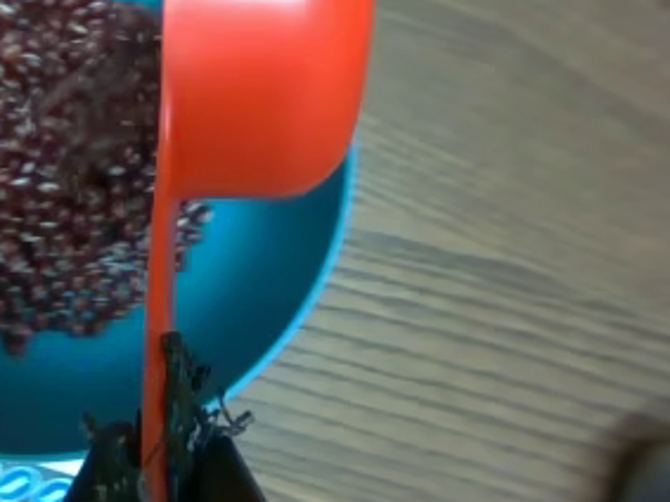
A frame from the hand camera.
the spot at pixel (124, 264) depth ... 24.8 centimetres.
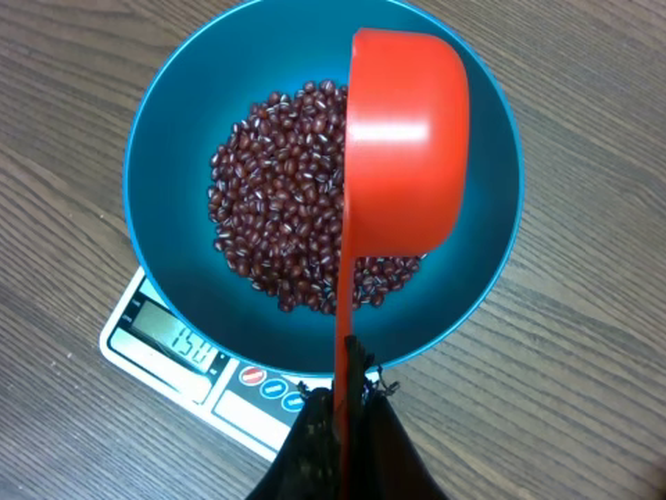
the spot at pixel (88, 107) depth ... 30.2 centimetres.
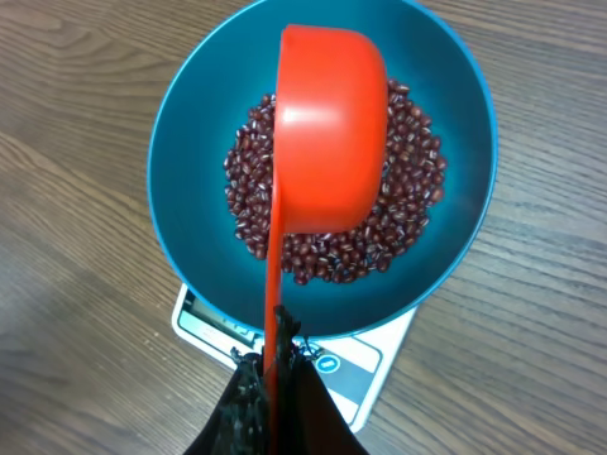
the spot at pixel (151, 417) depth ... 31.5 centimetres.
